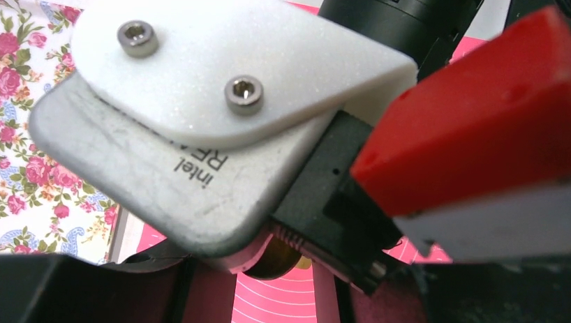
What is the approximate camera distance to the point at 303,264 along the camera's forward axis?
294 mm

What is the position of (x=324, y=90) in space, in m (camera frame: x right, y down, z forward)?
(0.006, -0.011, 0.046)

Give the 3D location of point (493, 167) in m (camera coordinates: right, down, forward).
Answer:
(0.023, 0.001, 0.033)

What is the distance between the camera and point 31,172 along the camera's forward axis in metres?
0.309

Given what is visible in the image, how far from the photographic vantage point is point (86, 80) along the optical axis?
0.148ft

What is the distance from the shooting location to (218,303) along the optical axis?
8.9cm

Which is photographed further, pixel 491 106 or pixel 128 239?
pixel 128 239

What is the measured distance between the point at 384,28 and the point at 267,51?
0.073m

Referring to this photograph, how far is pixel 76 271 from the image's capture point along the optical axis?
3.5 centimetres

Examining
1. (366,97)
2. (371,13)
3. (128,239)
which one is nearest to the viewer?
(366,97)

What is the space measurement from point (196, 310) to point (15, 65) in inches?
15.10

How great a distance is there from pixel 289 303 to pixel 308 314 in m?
0.022

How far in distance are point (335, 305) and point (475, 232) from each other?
0.033 meters

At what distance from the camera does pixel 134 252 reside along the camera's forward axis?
30.4cm

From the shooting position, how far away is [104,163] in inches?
1.67

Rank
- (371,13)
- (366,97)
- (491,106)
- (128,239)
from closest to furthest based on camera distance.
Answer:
1. (491,106)
2. (366,97)
3. (371,13)
4. (128,239)

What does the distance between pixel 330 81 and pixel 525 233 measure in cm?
3.2

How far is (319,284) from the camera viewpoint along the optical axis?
0.088 metres

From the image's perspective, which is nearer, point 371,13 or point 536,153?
point 536,153

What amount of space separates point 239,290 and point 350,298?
0.903ft

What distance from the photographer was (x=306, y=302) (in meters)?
0.292

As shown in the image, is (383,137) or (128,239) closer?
(383,137)

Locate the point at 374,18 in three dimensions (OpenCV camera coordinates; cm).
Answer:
(3.1, -4.9, 10.4)
